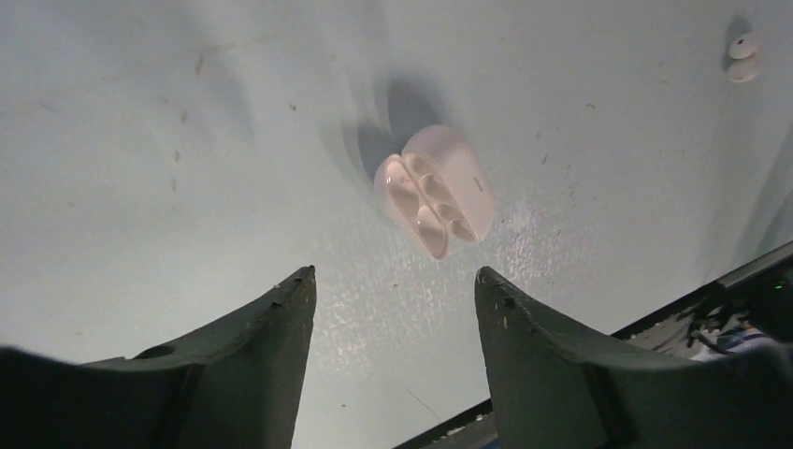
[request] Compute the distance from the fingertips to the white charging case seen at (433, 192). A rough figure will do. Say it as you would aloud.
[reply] Two inches.
